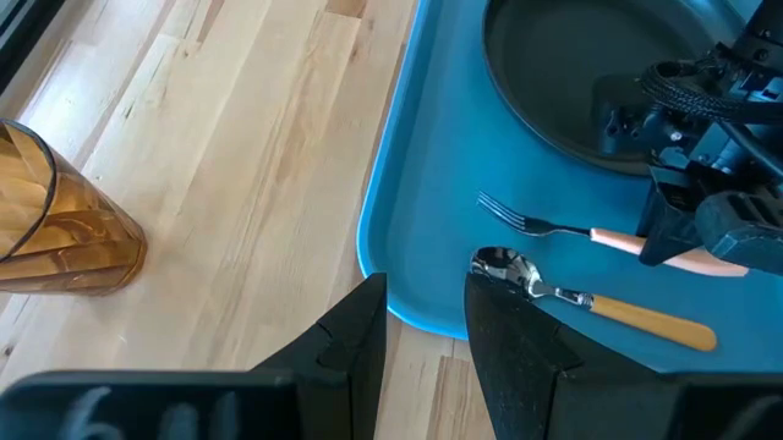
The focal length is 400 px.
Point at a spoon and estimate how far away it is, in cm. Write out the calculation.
Pixel: (498, 263)
Edge pixels: (473, 256), (711, 350)
Span in the image = sqrt((711 - 473)^2 + (350 - 256)^2) = 256 px
Actual span ≈ 19.5 cm
Depth = focal length * actual span / span in the image = 400 * 19.5 / 256 = 30.5 cm
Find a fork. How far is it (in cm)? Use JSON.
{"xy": [694, 262], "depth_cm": 28.0}
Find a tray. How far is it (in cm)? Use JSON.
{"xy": [458, 150], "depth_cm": 34.5}
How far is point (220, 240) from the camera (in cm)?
30.9
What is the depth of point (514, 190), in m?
0.34
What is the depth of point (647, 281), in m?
0.32
